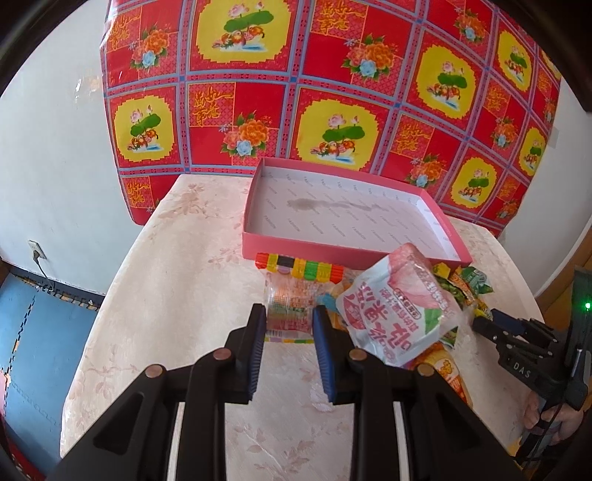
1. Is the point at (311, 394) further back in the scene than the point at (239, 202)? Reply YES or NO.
NO
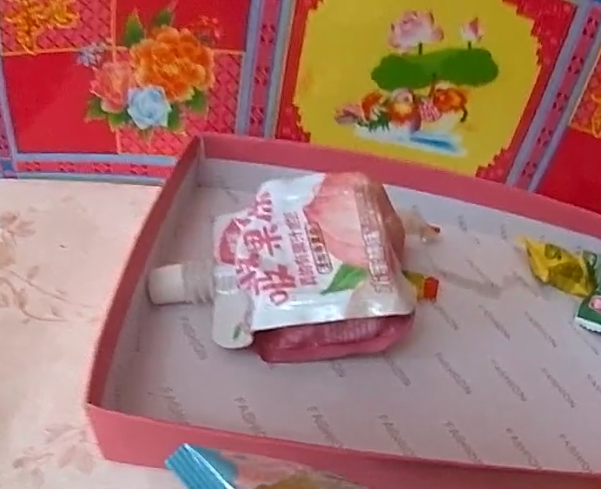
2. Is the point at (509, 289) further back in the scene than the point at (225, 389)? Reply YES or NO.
YES
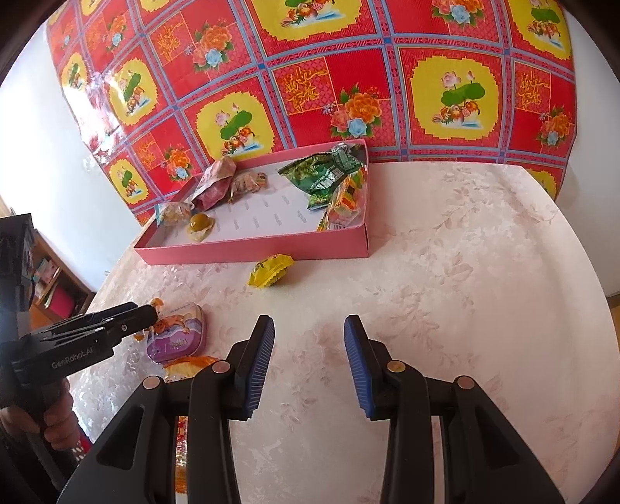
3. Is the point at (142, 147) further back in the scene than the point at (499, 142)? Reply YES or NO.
YES
